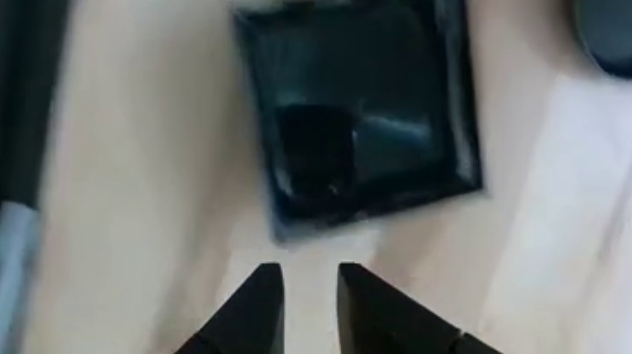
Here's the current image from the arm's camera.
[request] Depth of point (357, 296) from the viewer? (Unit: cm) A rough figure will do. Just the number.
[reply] 9
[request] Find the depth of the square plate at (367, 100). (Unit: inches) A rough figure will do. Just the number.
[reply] 6
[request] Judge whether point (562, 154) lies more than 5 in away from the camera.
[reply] yes
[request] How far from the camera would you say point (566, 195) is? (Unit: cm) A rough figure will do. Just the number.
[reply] 18
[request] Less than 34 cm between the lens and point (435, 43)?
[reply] yes
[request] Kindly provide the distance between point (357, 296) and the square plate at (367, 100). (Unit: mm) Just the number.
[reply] 71
